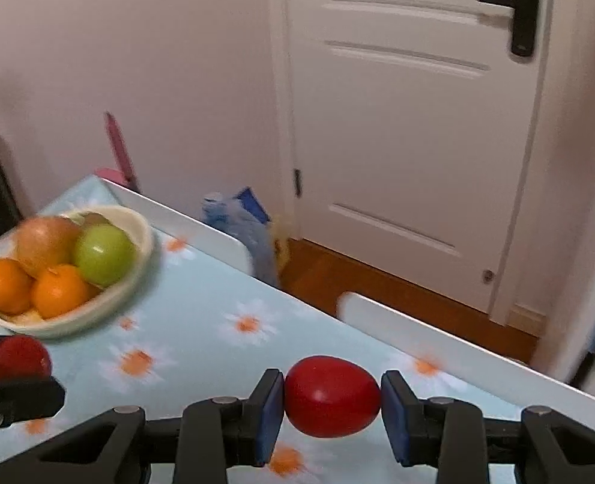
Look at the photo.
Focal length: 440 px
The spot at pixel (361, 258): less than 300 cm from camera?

yes

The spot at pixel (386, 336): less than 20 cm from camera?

no

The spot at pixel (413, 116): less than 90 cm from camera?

no

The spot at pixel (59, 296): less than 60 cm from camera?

yes

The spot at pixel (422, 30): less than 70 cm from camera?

no

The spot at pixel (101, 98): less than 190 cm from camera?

yes

